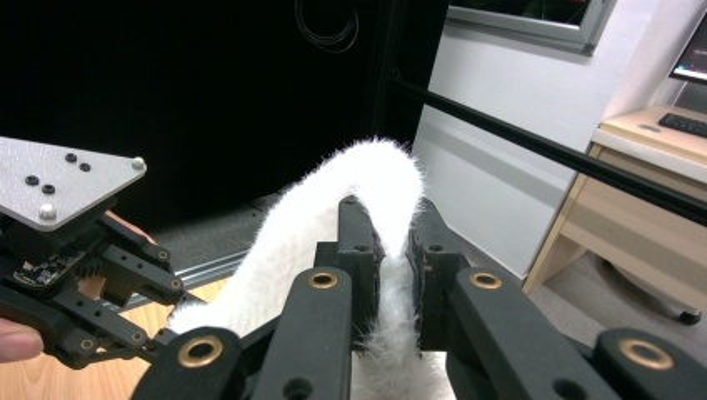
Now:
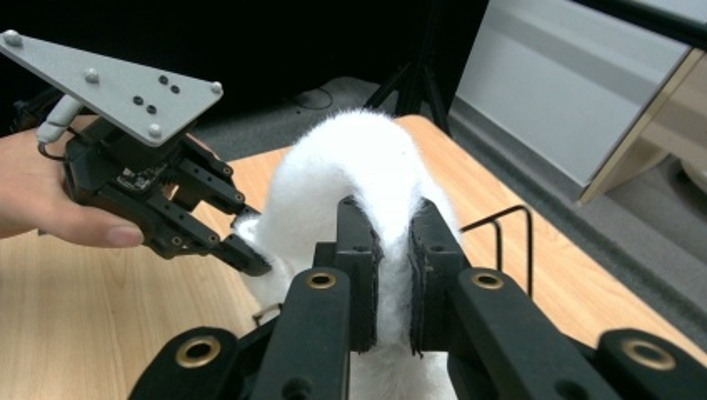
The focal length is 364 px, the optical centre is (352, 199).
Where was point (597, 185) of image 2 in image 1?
[534, 277]
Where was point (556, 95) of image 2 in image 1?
[486, 198]
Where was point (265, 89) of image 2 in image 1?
[221, 195]
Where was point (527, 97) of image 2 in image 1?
[463, 198]
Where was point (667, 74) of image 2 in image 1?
[569, 183]
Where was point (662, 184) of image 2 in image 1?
[592, 272]
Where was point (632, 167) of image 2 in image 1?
[562, 258]
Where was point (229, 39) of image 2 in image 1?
[186, 153]
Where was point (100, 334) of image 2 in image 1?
out of view
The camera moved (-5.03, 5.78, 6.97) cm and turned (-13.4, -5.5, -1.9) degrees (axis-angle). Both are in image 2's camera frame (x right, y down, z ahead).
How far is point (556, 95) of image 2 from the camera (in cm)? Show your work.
In image 1: (486, 198)
Lens distortion: small
Corrected for the turn = (486, 198) rotated by (13.4, 5.5, 1.9) degrees = (533, 115)
Parallax in x = 533 - 556 = -23 px
Pixels from centre = 533 - 352 = 181 px
Depth = (focal length * move right - pixels from centre * move ahead) / parallax = (364 * (-5.03) - 181 * 6.97) / (-23) = (-1830.92 - 1261.57) / (-23) = -3092.49 / (-23) = 134.5 cm
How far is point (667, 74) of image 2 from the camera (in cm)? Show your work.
In image 1: (569, 183)
Lens distortion: small
Corrected for the turn = (569, 183) rotated by (13.4, 5.5, 1.9) degrees = (631, 100)
Parallax in x = 631 - 667 = -36 px
Pixels from centre = 631 - 352 = 279 px
Depth = (focal length * move right - pixels from centre * move ahead) / parallax = (364 * (-5.03) - 279 * 6.97) / (-36) = (-1830.92 - 1944.63) / (-36) = -3775.55 / (-36) = 104.9 cm
